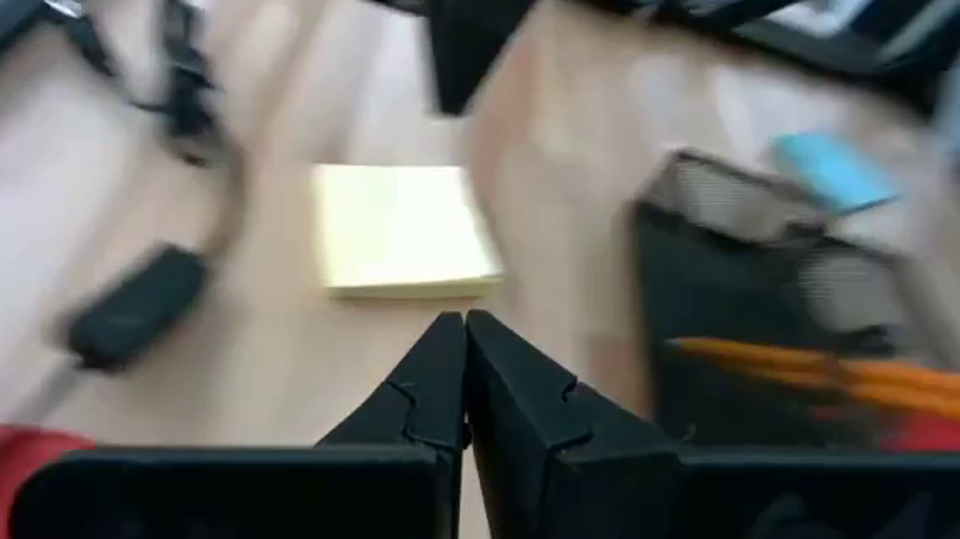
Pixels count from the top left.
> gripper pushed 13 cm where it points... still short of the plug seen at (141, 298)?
No
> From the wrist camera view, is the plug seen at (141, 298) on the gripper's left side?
Yes
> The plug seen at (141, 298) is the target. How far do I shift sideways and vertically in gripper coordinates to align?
Left by 11.4 cm and down by 3.1 cm
